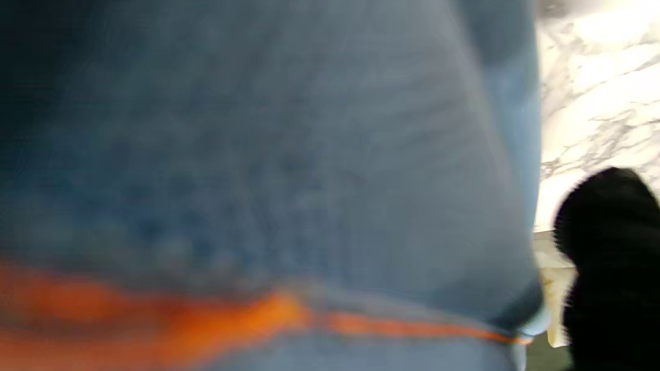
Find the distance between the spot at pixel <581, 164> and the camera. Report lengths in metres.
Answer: ~0.258 m
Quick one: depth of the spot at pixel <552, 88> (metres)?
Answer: ~0.167 m
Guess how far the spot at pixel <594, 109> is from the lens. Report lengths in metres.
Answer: ~0.188 m
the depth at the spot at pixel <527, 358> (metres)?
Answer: ~0.596 m
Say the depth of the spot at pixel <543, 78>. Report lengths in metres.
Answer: ~0.159 m
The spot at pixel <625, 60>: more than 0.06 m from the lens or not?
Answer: yes
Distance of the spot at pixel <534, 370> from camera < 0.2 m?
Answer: no
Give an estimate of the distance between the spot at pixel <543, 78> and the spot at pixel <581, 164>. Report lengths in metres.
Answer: ~0.143 m
